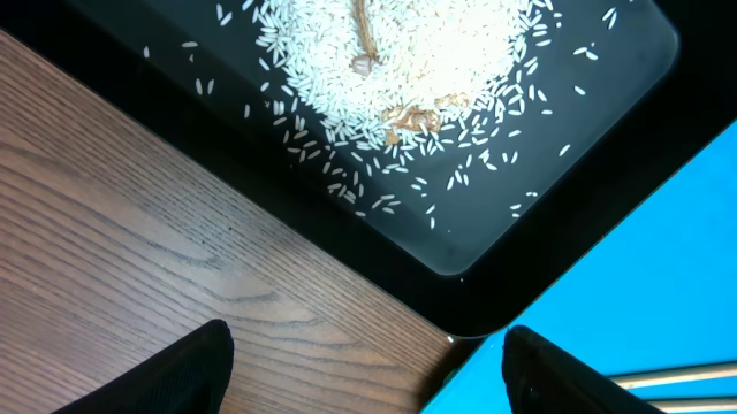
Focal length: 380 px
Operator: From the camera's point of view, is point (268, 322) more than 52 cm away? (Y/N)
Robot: N
